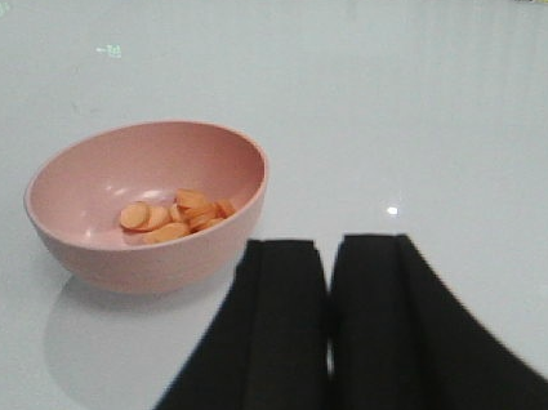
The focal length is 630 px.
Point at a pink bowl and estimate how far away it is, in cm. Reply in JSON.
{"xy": [80, 190], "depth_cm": 39.4}
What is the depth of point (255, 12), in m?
0.825
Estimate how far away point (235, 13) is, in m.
0.820
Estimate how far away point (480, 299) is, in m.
0.360
